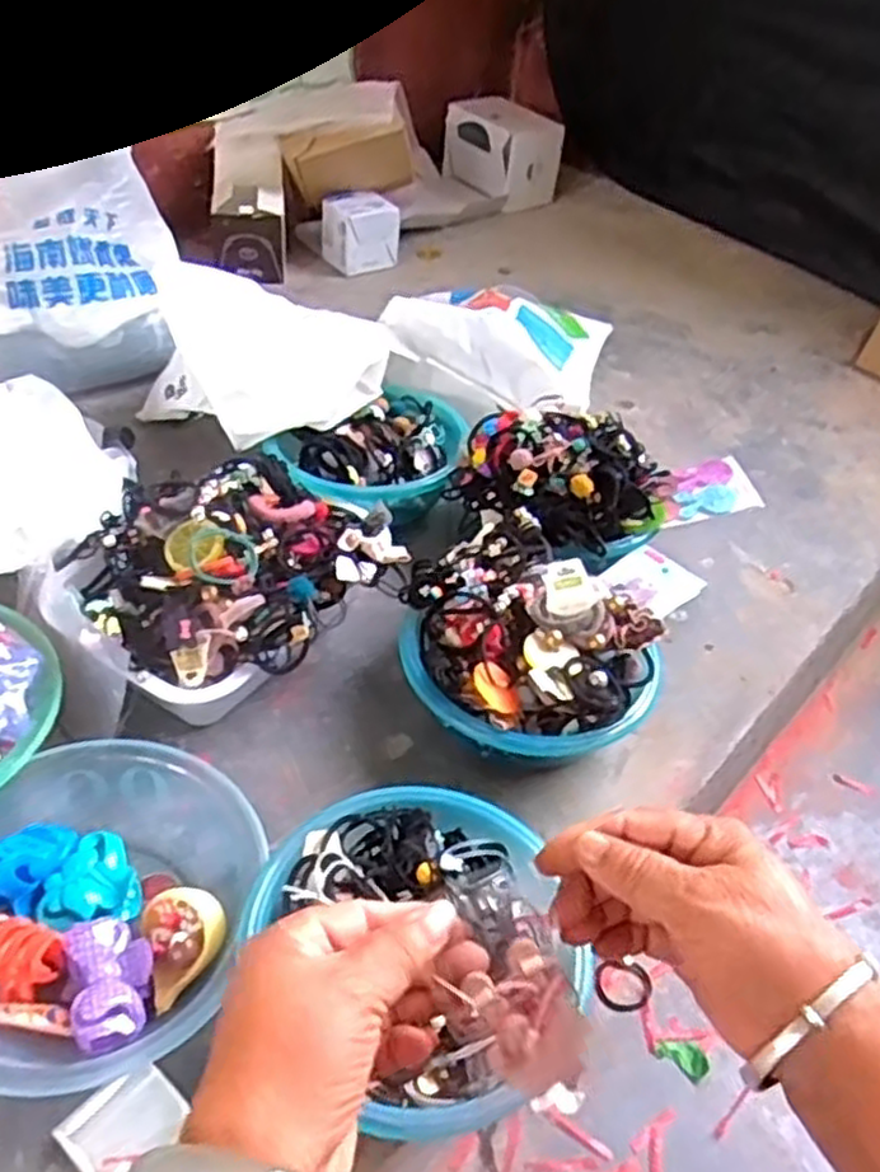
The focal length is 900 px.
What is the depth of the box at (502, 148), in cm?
177.9
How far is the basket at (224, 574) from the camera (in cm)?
82.3
